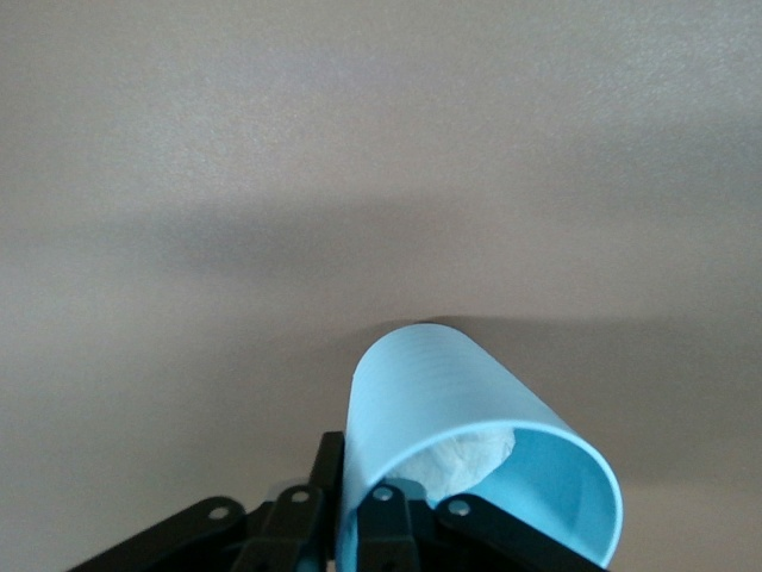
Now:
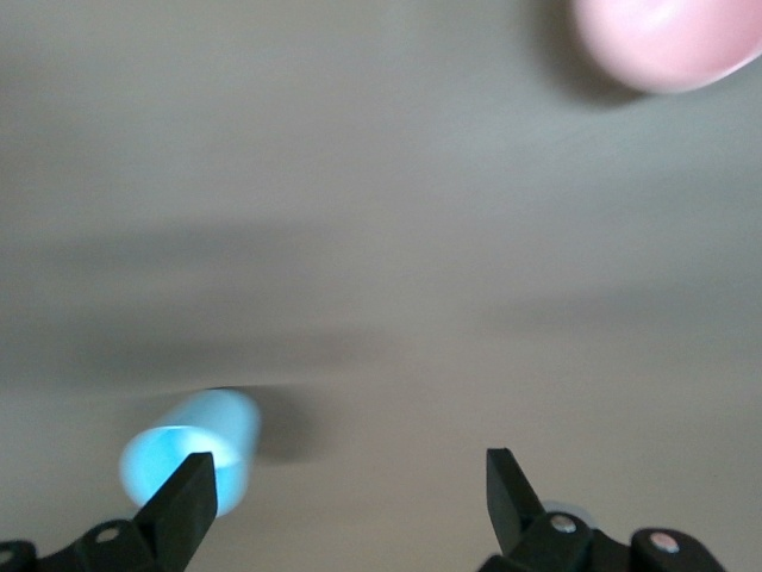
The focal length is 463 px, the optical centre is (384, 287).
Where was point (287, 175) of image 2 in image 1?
out of view
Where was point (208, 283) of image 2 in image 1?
[410, 73]
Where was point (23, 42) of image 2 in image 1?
out of view
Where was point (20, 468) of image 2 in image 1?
[78, 460]
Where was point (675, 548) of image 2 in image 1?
on the gripper
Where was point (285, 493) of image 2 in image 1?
hidden
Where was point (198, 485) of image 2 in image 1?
on the gripper
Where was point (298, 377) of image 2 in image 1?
[603, 297]
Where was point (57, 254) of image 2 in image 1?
[97, 37]
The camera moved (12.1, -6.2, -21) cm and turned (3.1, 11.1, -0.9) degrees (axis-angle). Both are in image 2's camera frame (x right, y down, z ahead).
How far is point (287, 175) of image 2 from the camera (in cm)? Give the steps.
In image 1: out of view, so can't triangulate
Estimated depth ≈ 35.6 cm
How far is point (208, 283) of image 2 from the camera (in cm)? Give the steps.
In image 1: (410, 73)
Lens distortion: small
With the camera's turn undone = (410, 73) rotated by (-3.1, -11.1, 0.9) degrees = (323, 101)
Shift in y = 101 − 283 = -182 px
Pixels from centre = 101 − 287 = -186 px
Depth = (focal length × move down − pixels from centre × move ahead) / shift = (463 × (-6.2) − (-186) × (-21)) / (-182) = (-2870.6 − 3906) / (-182) = -6776.6 / (-182) = 37.2 cm
